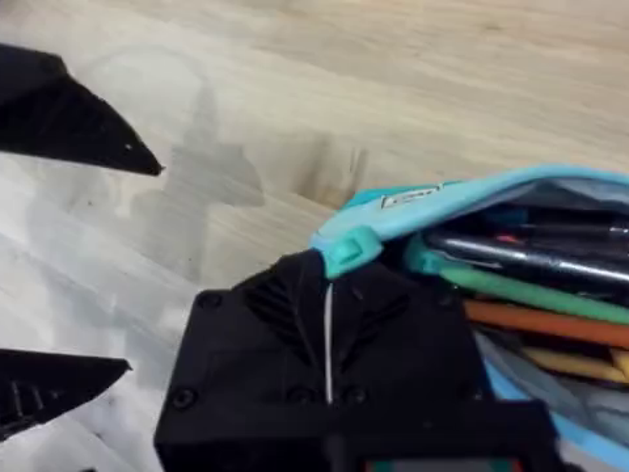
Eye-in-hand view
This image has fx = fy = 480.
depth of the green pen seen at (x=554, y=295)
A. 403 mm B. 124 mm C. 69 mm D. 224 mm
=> D.
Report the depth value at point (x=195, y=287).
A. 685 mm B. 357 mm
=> B.
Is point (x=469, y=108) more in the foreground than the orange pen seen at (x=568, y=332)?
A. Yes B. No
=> B.
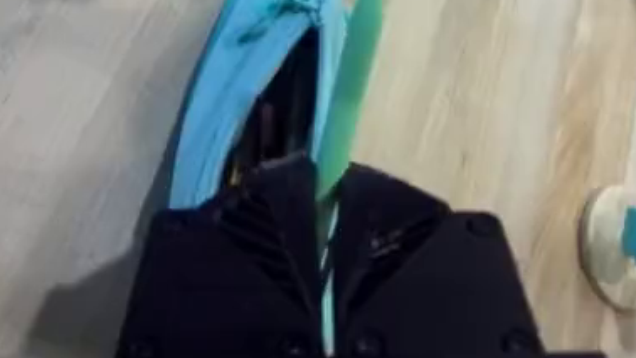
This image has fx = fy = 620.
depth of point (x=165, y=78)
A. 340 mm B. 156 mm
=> A.
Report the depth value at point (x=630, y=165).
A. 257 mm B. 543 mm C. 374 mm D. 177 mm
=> B.
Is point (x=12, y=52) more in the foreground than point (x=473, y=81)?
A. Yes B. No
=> A.
